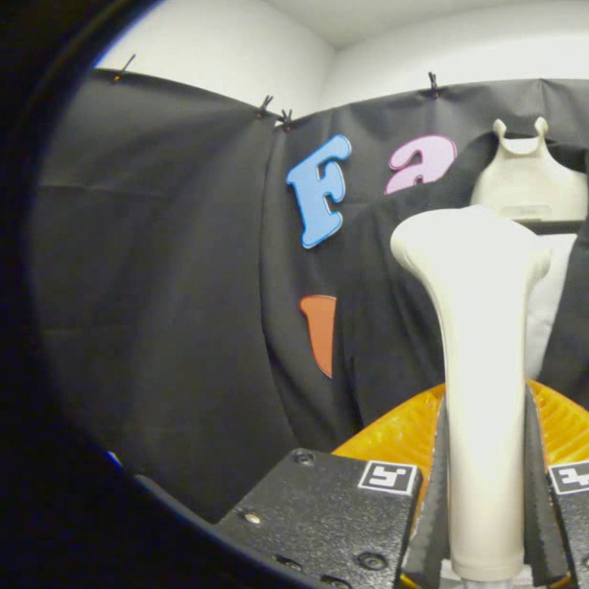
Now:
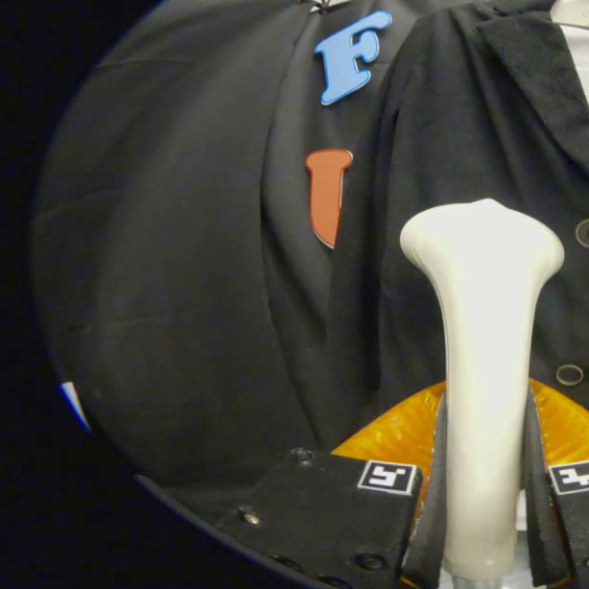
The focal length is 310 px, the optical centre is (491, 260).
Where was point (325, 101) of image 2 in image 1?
[306, 244]
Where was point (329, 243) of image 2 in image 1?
[329, 374]
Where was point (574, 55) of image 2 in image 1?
hidden
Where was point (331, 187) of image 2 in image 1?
[325, 330]
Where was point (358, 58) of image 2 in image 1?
[327, 197]
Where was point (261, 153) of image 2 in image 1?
[256, 291]
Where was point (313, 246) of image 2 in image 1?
[318, 377]
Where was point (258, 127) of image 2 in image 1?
[248, 266]
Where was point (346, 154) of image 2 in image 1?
[332, 300]
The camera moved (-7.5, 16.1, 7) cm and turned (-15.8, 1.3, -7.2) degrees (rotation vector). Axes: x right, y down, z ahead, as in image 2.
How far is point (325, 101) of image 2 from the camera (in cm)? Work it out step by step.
Same point in image 1: (306, 244)
Lens distortion: too large to triangulate
Depth by eye ≈ 64.6 cm
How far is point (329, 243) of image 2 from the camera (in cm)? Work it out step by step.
Same point in image 1: (329, 374)
Lens distortion: too large to triangulate
Depth by eye ≈ 71.5 cm
